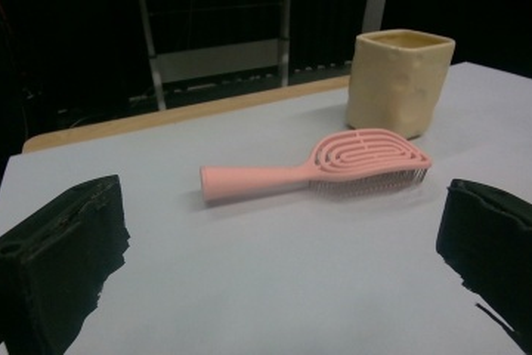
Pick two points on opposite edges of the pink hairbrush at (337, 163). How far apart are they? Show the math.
Physical size ≈ 21.5 cm
Edge pixels: (201, 181), (422, 153)
Size in pixels = √((422 − 201)² + (181 − 153)²) = 223 px
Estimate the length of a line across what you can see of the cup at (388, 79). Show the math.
Physical size ≈ 10.0 cm
Edge pixels: (351, 72), (441, 90)
Size in pixels = √((441 − 351)² + (90 − 72)²) = 92 px
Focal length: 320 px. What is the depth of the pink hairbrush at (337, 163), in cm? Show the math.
Distance = focal length × physical size / size in pixels = 320 × 21.5 / 223 = 30.9 cm
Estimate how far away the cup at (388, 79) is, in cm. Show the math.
Distance = focal length × physical size / size in pixels = 320 × 10.0 / 92 = 34.8 cm
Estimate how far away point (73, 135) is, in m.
0.47
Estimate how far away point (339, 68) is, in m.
2.49
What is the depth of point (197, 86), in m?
2.20
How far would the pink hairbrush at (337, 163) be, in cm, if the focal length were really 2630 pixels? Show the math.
Distance = focal length × physical size / size in pixels = 2630 × 21.5 / 223 = 253.6 cm
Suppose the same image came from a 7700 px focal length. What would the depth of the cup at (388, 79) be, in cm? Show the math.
Distance = focal length × physical size / size in pixels = 7700 × 10.0 / 92 = 837.0 cm
